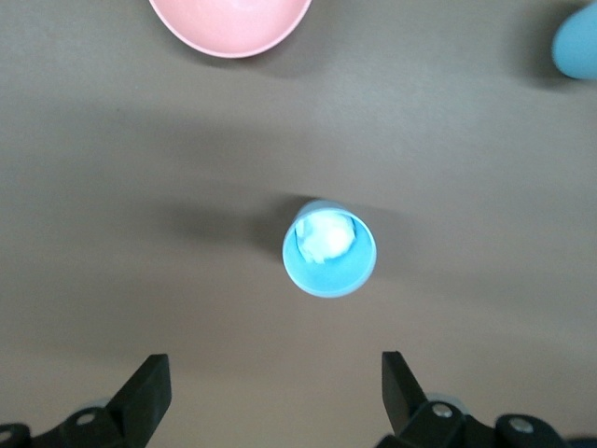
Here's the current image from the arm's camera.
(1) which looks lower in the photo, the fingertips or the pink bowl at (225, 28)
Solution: The fingertips
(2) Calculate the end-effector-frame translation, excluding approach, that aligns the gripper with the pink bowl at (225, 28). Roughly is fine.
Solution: Left 51 mm / up 208 mm
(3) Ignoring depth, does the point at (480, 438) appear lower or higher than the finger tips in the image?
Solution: Lower
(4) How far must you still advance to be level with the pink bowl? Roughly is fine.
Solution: ~162 mm
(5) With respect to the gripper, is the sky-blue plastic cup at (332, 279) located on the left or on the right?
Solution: Right
